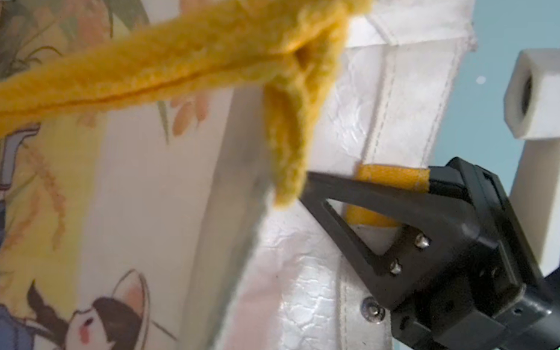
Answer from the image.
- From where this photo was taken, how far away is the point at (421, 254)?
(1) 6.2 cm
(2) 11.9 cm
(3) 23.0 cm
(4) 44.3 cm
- 3
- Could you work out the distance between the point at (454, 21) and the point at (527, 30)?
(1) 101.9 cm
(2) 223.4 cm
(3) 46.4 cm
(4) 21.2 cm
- 3
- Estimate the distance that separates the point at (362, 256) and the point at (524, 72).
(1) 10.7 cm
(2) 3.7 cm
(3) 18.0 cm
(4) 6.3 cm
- 1
